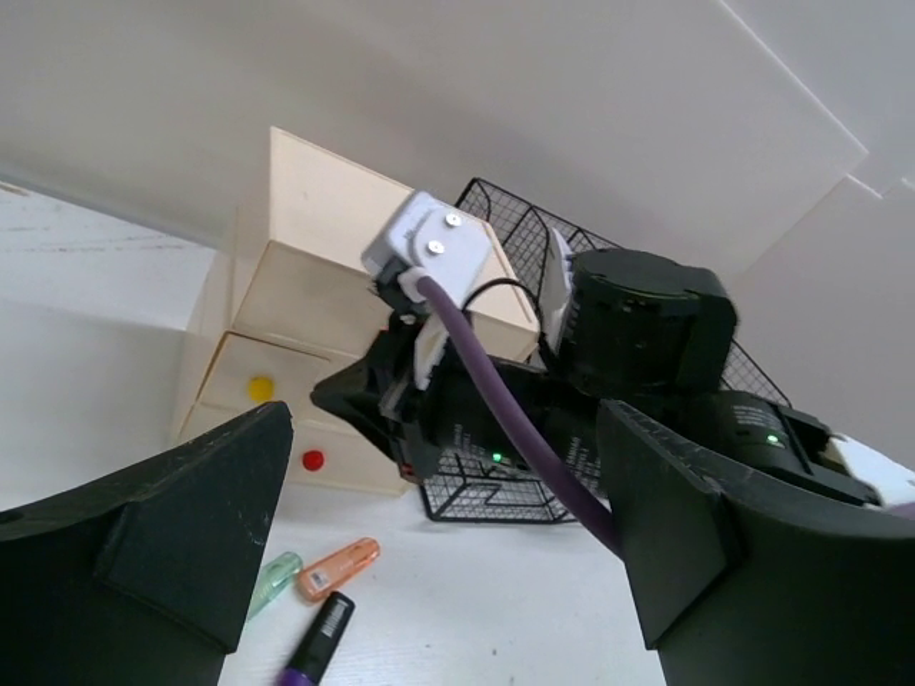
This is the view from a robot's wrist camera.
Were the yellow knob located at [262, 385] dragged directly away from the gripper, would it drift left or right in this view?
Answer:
Left.
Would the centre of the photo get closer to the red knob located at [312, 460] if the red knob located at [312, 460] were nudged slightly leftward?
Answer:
No.
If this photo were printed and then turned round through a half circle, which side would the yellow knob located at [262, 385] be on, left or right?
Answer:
Right.
